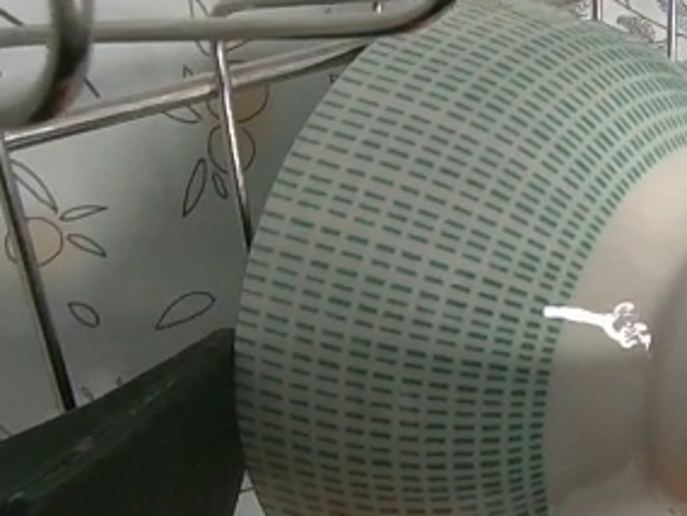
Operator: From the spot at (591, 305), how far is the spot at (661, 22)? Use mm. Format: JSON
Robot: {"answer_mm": 164}
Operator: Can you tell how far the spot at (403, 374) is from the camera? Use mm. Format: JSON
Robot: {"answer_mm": 118}
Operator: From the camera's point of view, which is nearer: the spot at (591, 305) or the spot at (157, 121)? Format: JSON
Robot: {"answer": "spot at (591, 305)"}
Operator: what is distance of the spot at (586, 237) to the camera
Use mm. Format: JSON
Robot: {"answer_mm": 116}
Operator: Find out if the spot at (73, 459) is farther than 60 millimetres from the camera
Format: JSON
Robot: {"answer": true}
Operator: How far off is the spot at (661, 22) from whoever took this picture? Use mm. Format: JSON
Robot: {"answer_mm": 252}
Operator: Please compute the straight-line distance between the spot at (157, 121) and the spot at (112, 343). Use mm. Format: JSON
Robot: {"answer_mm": 37}
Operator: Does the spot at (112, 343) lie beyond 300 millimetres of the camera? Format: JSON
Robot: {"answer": false}
